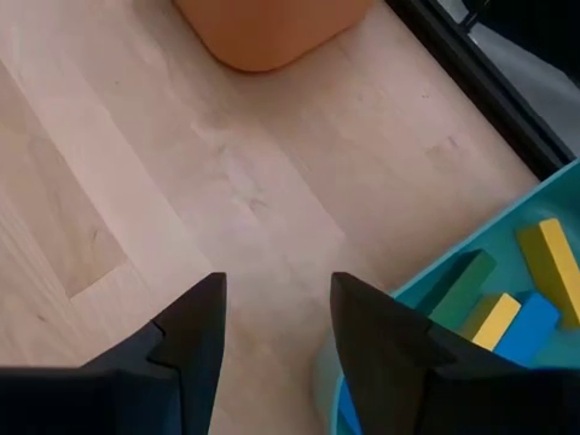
- fingertip approach distance the teal bin @ <579, 197>: 16.8 centimetres.
- the blue block @ <531, 330> left/right of gripper: Right.
- the teal bin @ <579, 197> left-right offset from the jaws: Right by 22.9 centimetres.
- the blue block @ <531, 330> observed depth: 26.2 centimetres.
- end effector tip to the yellow block @ <551, 264> distance: 26.1 centimetres.
